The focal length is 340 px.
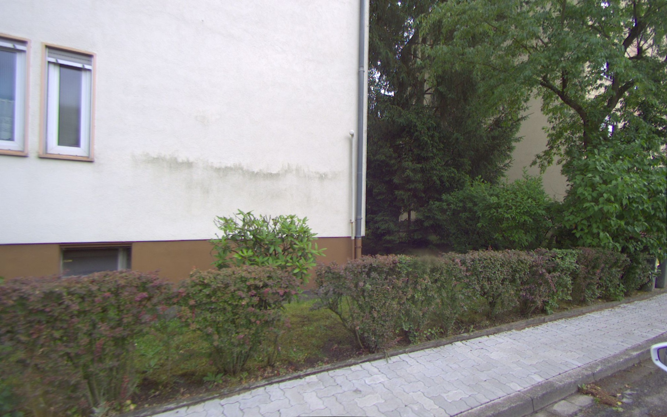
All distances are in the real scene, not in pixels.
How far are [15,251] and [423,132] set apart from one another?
29.5 feet

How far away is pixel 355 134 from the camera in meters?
6.57

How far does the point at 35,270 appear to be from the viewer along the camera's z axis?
4.26 meters

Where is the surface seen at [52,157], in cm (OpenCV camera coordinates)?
(-359, -65, 434)

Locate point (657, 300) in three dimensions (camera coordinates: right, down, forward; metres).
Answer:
(5.40, 1.44, 5.74)

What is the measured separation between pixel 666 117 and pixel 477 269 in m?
8.20

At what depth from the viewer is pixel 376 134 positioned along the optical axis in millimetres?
10683

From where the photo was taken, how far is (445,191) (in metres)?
8.24

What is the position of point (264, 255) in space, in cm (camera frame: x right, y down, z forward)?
(-74, 45, 355)

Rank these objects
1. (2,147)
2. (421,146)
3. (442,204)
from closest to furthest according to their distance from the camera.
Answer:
1. (2,147)
2. (442,204)
3. (421,146)

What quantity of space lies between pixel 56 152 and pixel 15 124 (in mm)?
527

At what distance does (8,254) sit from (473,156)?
11261 mm

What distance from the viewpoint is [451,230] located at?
824 cm

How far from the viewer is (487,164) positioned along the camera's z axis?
36.4ft

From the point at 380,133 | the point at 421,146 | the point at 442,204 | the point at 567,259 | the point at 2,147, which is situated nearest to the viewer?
the point at 2,147

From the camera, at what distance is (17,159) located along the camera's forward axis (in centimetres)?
418

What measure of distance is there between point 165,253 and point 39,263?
1.41 metres

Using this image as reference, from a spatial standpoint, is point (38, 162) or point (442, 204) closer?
point (38, 162)

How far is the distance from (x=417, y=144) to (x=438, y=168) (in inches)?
36.4

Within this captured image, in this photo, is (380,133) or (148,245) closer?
(148,245)

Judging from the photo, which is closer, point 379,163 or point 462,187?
point 462,187

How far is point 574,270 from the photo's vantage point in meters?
5.20

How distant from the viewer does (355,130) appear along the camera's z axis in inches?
258
